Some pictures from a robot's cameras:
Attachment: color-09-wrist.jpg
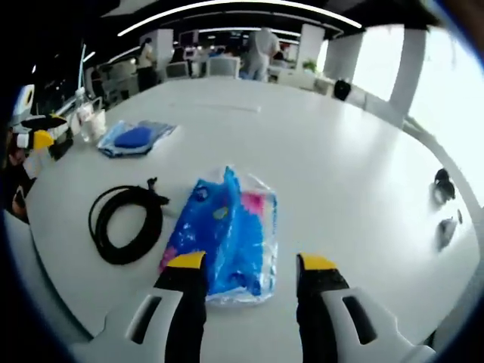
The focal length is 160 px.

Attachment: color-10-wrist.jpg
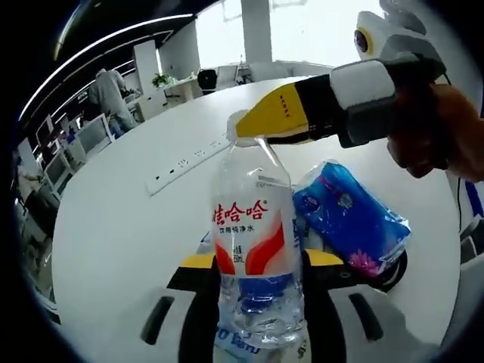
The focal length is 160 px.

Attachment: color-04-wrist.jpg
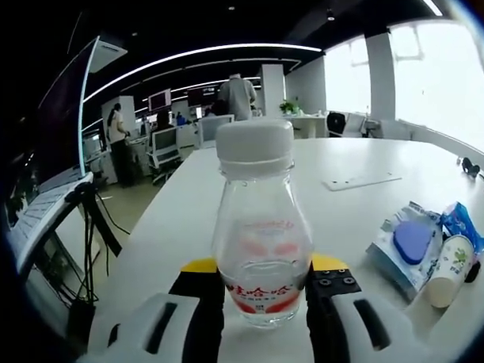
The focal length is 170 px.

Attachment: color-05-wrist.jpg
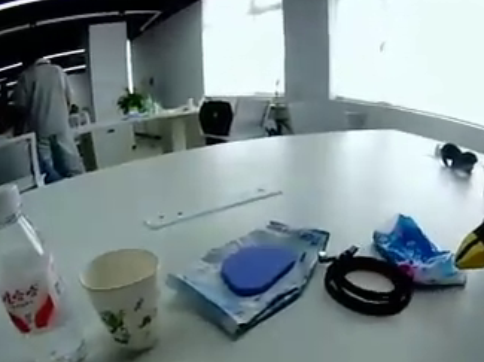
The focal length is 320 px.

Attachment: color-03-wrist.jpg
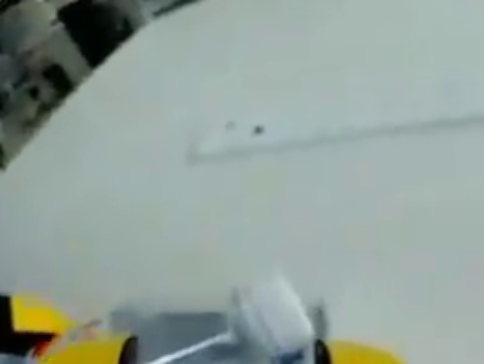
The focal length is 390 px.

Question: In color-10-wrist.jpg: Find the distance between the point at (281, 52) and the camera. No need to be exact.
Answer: Estimated at 182 cm.

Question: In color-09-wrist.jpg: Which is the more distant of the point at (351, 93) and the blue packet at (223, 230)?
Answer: It would be the point at (351, 93).

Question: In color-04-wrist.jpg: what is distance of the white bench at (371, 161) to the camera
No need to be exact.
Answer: It's roughly 49 cm from the lens.

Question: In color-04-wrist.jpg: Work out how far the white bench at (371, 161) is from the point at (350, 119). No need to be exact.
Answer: Roughly 191 cm.

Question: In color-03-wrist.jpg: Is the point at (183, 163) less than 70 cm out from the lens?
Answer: Yep

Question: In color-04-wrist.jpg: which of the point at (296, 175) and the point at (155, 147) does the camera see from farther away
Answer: Probably the point at (155, 147).

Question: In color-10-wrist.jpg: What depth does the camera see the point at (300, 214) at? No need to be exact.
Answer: Its depth is about 18 cm.

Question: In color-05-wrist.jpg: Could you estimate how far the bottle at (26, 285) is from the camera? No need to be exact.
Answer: 18 cm or so.

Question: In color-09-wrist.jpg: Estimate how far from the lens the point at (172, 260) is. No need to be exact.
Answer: It's about 8 cm away.

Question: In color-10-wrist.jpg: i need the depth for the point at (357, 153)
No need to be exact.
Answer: 29 cm, roughly.

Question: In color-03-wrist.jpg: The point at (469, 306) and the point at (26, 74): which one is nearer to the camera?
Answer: It's the point at (469, 306).

